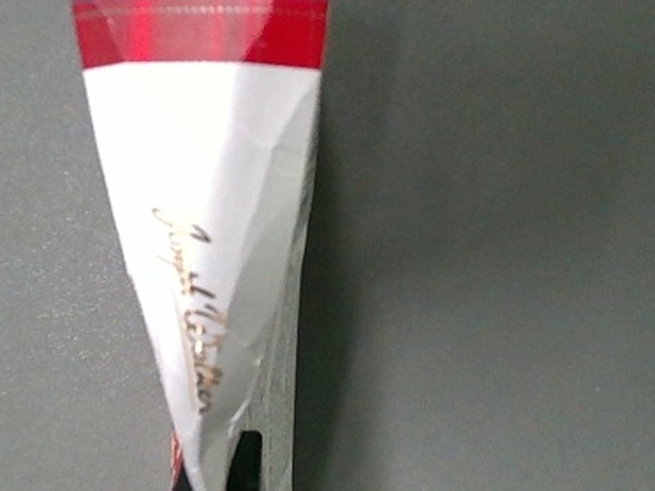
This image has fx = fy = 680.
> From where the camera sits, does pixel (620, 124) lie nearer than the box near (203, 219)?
no
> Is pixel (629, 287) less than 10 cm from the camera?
no
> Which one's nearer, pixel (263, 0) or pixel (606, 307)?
pixel (263, 0)
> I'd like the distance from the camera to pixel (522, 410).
23.2 cm
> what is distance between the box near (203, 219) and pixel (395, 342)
12.5 cm
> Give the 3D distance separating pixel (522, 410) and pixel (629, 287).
5.3 cm
